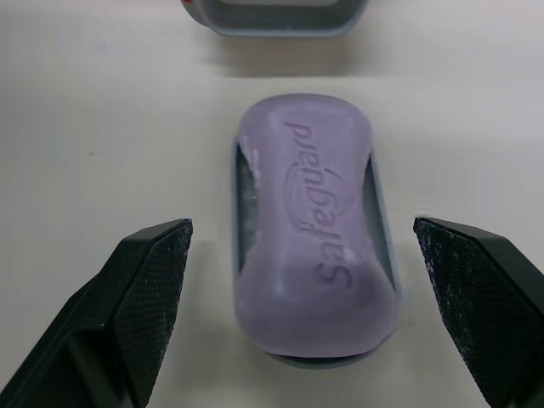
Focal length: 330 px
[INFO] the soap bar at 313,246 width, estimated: 5.6 centimetres
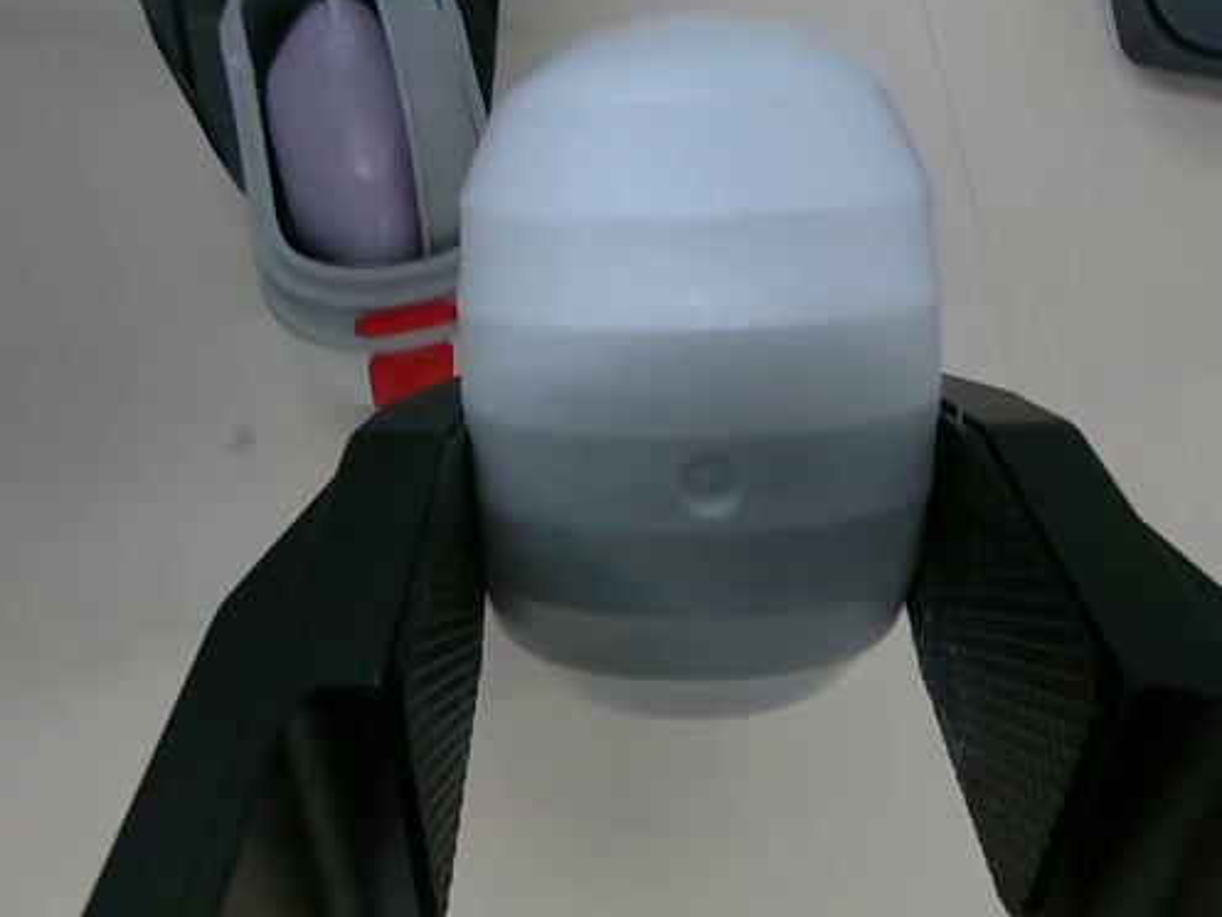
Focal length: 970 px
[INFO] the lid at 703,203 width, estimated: 4.0 centimetres
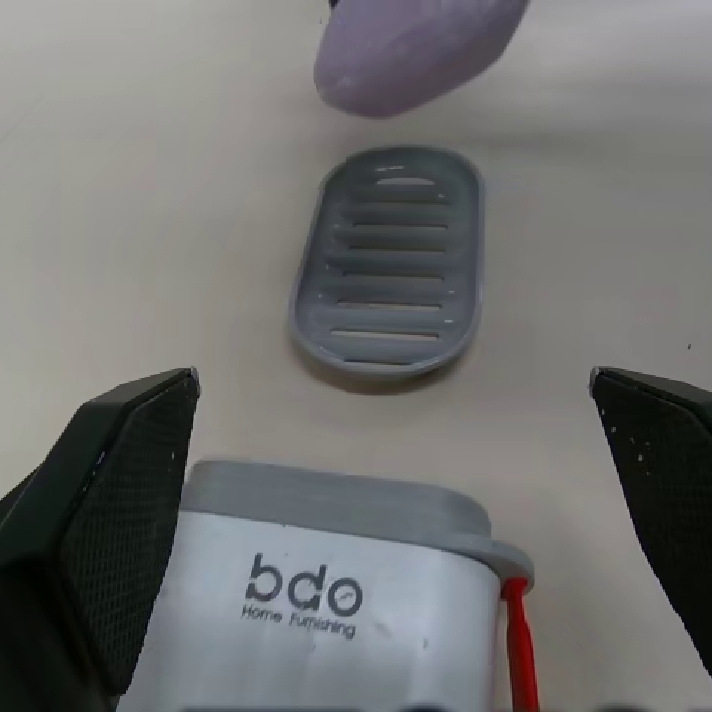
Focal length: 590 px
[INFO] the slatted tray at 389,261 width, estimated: 5.7 centimetres
